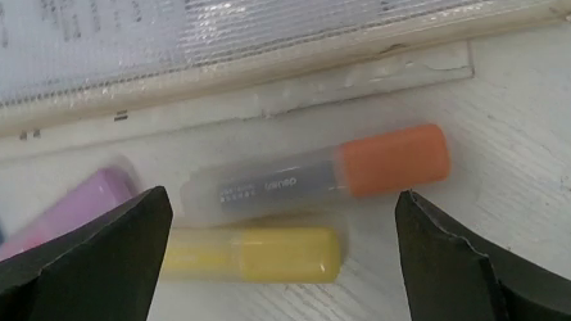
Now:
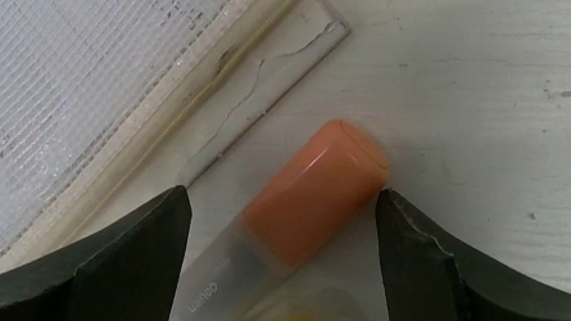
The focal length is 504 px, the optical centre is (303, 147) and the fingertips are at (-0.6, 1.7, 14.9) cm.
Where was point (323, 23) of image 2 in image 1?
[462, 63]
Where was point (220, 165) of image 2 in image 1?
[340, 107]
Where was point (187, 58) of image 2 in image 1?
[372, 33]
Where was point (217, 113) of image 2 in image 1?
[361, 74]
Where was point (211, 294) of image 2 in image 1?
[287, 184]
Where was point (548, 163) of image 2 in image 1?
[537, 224]
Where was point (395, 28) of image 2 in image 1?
[499, 92]
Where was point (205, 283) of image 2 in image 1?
[288, 175]
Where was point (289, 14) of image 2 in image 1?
[445, 44]
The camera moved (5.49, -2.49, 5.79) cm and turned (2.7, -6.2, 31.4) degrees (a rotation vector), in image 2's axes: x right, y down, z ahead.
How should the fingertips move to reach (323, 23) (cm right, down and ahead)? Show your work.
In image 1: (462, 63)
Lens distortion: small
Without the rotation = (462, 63) rotated by (-2.7, 6.2, -31.4) degrees = (456, -3)
Parallax in x = 456 - 323 = 133 px
Pixels from centre = 456 - 303 = 153 px
Depth = (focal length * move right - pixels from centre * move ahead) / parallax = (504 * 5.49 - 153 * 5.79) / 133 = (2766.96 - 885.87) / 133 = 1881.09 / 133 = 14.1 cm
Right of the camera = (x - centre x) * depth / focal length = (323 - 303) * 14.1 / 504 = 0.6 cm
Down from the camera = (y - centre y) * depth / focal length = (23 - 147) * 14.1 / 504 = -3.5 cm
From the fingertips = (right, down, depth) - fingertips = (0.6, -3.5, 14.1) - (-0.6, 1.7, 14.9) = (1.2, -5.2, -0.8) cm
Between the fingers? no
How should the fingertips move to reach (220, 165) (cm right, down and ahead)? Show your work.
In image 1: (340, 107)
Lens distortion: small
Without the rotation = (340, 107) rotated by (-2.7, 6.2, -31.4) degrees = (372, 101)
Parallax in x = 372 - 220 = 152 px
Pixels from centre = 372 - 303 = 69 px
Depth = (focal length * move right - pixels from centre * move ahead) / parallax = (504 * 5.49 - 69 * 5.79) / 152 = (2766.96 - 399.51) / 152 = 2367.45 / 152 = 15.6 cm
Right of the camera = (x - centre x) * depth / focal length = (220 - 303) * 15.6 / 504 = -2.6 cm
Down from the camera = (y - centre y) * depth / focal length = (165 - 147) * 15.6 / 504 = 0.6 cm
From the fingertips = (right, down, depth) - fingertips = (-2.6, 0.6, 15.6) - (-0.6, 1.7, 14.9) = (-2.0, -1.1, 0.7) cm
Between the fingers? maybe
